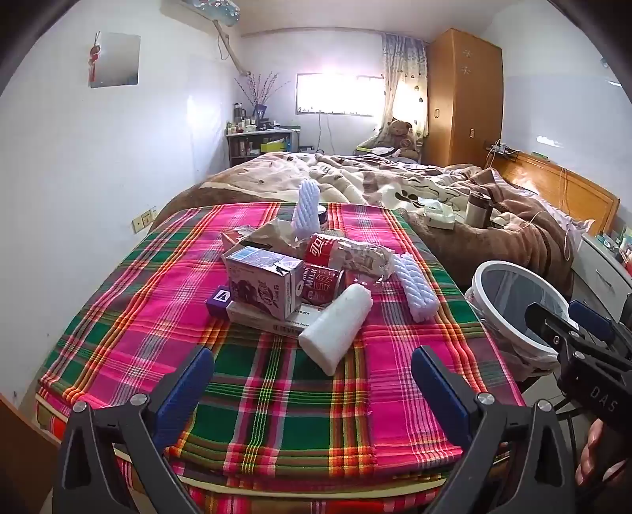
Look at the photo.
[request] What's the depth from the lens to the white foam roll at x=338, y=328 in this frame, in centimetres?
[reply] 21.4 cm
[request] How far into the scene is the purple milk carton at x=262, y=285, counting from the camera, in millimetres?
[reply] 218 mm
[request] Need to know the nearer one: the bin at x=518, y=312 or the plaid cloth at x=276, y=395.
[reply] the plaid cloth
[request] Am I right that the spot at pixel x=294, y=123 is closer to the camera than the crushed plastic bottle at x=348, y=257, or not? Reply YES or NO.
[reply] NO
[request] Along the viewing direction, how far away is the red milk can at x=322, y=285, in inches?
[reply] 9.8 in
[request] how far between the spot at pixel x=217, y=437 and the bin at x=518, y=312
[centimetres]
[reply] 56.1 cm
